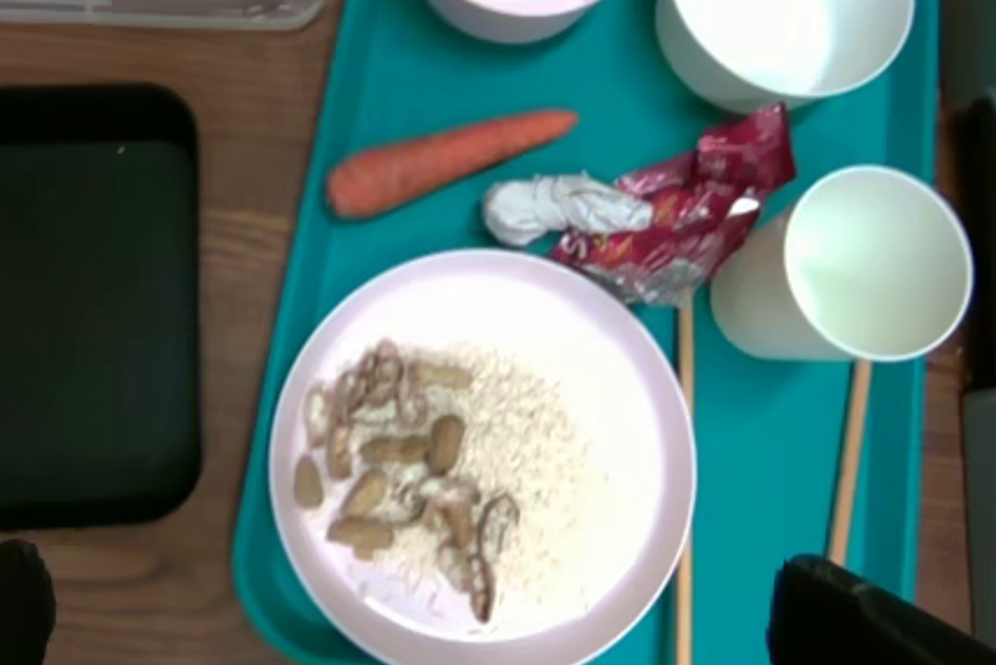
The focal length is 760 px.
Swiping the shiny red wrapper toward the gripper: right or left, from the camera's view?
left
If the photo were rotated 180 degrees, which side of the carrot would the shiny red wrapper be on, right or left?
left
